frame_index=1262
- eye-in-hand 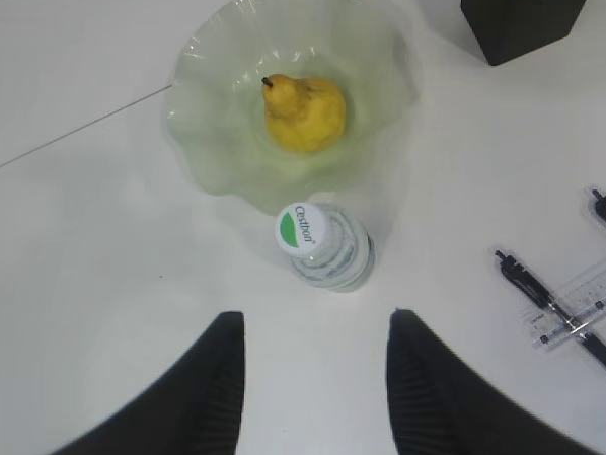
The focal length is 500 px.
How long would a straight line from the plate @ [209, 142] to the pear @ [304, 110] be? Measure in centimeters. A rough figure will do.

roughly 11 cm

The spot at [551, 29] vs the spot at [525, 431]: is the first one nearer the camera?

No

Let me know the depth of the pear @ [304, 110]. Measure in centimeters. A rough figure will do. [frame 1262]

Maybe 42 cm.

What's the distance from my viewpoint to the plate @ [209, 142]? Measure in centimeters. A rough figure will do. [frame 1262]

47 cm, roughly.

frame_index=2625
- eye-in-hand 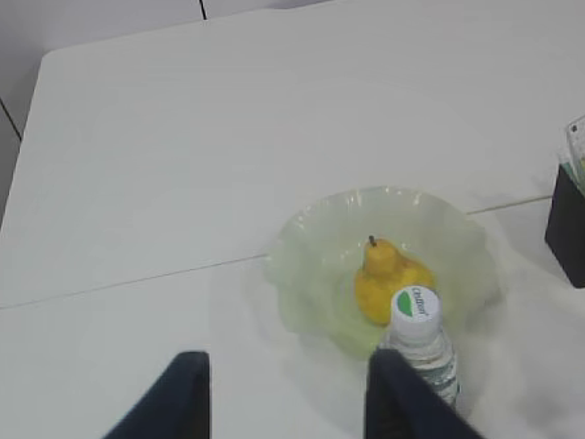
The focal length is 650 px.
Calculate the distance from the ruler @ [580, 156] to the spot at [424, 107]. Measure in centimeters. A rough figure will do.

They're about 30 cm apart.

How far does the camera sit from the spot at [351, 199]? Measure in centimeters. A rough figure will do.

Approximately 70 cm.

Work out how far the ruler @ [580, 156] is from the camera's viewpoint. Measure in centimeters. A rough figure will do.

About 61 cm from the camera.

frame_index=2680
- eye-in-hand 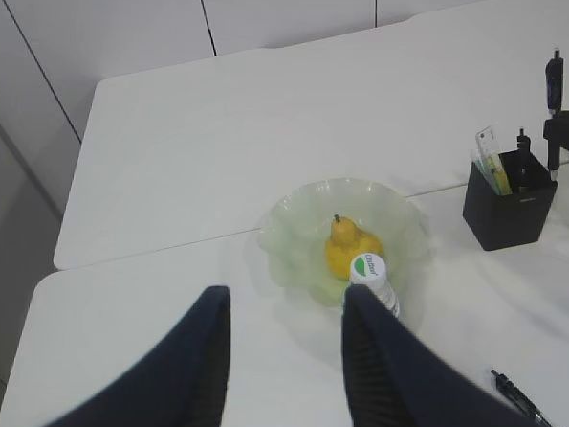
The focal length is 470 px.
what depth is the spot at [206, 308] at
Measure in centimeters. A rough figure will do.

Close to 10 cm.

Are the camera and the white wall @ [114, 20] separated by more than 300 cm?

No

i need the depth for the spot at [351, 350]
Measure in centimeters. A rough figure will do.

I'd estimate 11 cm.

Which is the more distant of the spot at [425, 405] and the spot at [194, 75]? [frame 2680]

That's the spot at [194, 75].

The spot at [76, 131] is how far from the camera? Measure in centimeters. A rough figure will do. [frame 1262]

I'd estimate 55 cm.

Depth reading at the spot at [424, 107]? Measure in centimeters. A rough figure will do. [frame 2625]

88 cm from the camera.

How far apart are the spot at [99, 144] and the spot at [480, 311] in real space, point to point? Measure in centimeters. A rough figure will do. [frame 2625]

Close to 58 cm.

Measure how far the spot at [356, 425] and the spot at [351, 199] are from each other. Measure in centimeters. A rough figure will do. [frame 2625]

I get 24 cm.

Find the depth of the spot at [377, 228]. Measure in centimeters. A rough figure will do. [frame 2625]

Roughly 70 cm from the viewpoint.

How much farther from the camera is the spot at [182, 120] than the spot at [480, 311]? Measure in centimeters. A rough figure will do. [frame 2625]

31 cm, approximately.

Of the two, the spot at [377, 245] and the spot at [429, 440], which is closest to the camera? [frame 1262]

Closer: the spot at [429, 440]

